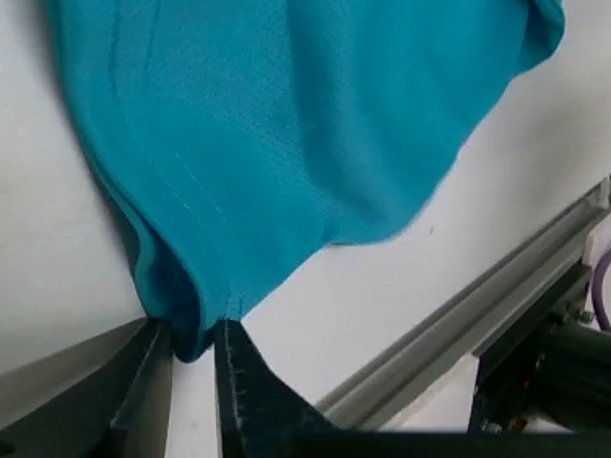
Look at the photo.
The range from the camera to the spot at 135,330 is one hundred thirty-seven millimetres.
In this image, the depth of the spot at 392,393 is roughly two hundred sixty-eight millimetres.
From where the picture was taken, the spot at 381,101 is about one hundred ninety-three millimetres away.
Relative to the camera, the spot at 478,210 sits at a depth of two hundred ninety-eight millimetres.
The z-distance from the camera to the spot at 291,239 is one hundred seventy-two millimetres.
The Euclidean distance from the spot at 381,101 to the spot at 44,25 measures one hundred nine millimetres.
